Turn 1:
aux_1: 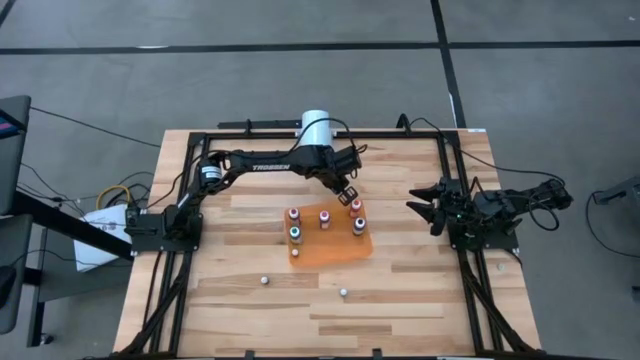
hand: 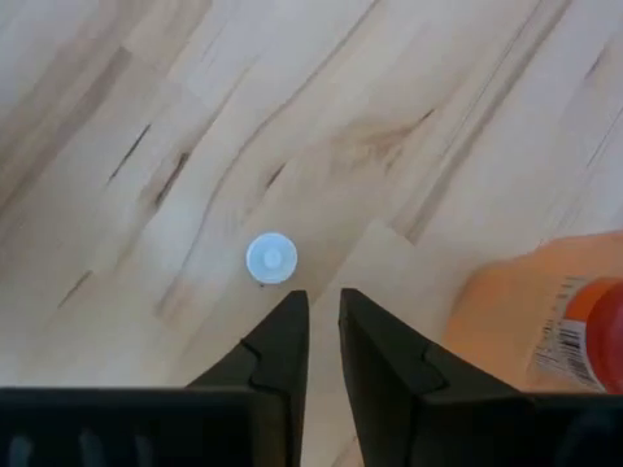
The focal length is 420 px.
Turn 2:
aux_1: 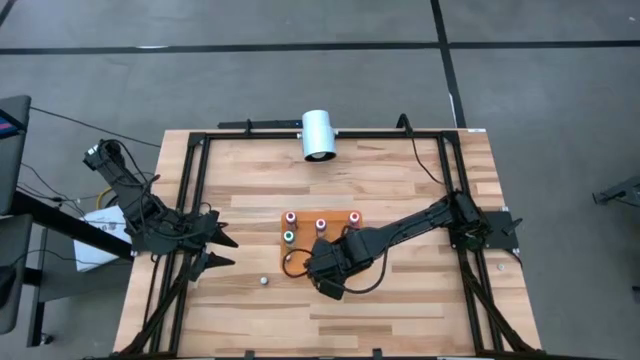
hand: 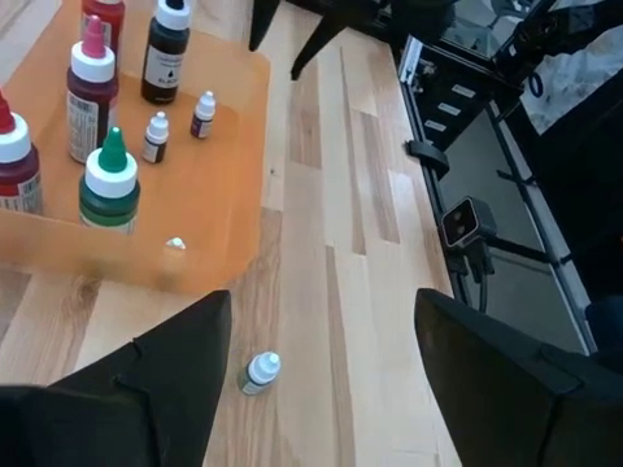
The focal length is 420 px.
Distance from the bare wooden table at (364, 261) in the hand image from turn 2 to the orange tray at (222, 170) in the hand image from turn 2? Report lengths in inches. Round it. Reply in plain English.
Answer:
About 6 inches.
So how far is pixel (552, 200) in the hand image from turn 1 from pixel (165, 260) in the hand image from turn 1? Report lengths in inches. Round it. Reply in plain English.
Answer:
Just about 7 inches.
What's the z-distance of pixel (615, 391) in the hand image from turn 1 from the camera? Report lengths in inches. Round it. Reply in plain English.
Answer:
It's about 4 inches away.
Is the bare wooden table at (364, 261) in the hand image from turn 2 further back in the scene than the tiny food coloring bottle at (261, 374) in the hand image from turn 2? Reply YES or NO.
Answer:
YES
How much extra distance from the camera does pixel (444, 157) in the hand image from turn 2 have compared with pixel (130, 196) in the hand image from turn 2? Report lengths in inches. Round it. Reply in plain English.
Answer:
Depth difference is 13 inches.
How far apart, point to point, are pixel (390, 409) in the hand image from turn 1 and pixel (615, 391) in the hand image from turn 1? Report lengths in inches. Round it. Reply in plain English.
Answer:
About 3 inches, straight-line.
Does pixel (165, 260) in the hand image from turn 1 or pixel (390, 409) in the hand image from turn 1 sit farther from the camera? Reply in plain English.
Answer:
Probably pixel (165, 260) in the hand image from turn 1.
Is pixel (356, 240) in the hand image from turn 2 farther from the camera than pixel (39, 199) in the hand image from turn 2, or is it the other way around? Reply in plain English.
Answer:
Pixel (356, 240) in the hand image from turn 2, by depth.
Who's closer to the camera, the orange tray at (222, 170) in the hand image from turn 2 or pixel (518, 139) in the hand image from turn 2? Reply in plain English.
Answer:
Should be the orange tray at (222, 170) in the hand image from turn 2.
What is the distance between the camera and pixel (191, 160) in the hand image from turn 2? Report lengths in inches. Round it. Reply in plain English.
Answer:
I'd estimate 15 inches.
